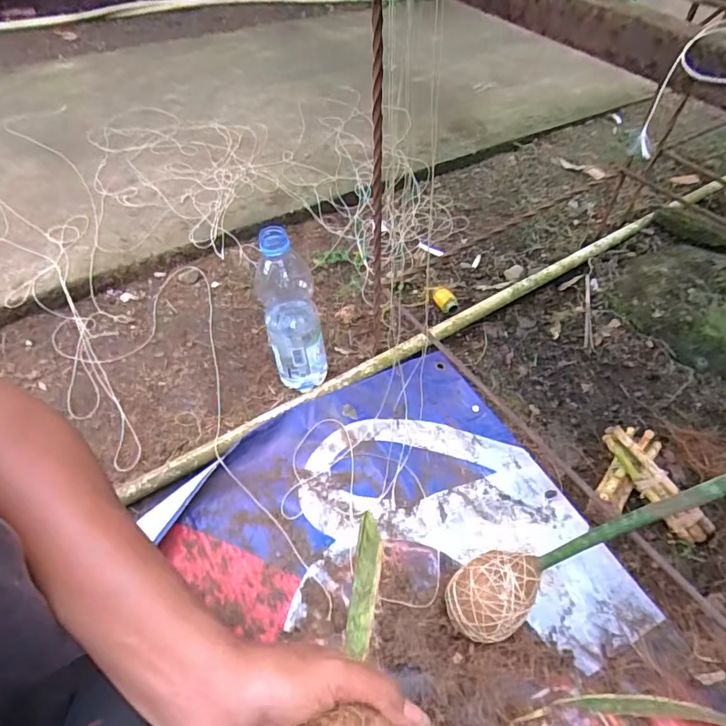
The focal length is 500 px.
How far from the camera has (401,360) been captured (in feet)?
2.273

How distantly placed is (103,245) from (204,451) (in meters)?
0.449

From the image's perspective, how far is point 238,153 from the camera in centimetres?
101.3

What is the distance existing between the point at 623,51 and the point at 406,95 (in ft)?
3.285

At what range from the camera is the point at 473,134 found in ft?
3.638

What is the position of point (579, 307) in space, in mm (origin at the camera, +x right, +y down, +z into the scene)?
(353, -91, 799)

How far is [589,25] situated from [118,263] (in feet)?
2.400

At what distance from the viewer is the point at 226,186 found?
940 millimetres

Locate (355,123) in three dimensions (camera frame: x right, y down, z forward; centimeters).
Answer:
(-1.7, -54.9, 112.9)

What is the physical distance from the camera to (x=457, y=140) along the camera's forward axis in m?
1.093

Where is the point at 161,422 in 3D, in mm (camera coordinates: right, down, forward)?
(-261, 77, 652)

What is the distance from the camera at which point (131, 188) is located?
3.076 ft

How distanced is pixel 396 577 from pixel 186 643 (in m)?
0.308

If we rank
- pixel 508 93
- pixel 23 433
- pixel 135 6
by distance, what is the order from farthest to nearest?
pixel 135 6 > pixel 508 93 > pixel 23 433

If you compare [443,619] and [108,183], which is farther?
[108,183]

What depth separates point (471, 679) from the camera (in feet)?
1.543

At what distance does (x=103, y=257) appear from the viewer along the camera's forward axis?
0.800 meters

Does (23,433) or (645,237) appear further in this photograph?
(645,237)

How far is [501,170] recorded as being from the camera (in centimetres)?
107.3

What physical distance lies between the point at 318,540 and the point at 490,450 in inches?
9.46

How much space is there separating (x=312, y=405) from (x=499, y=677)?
1.153 feet

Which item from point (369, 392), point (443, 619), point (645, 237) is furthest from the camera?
point (645, 237)

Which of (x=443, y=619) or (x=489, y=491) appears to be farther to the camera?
(x=489, y=491)
